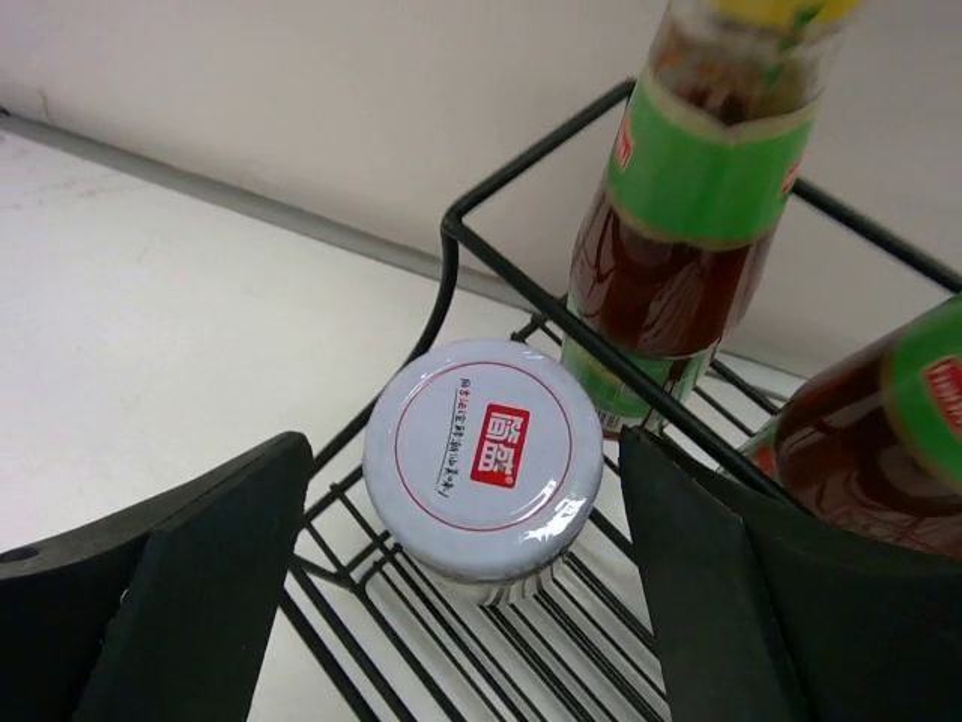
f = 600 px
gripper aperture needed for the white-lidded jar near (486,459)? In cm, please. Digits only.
6.1
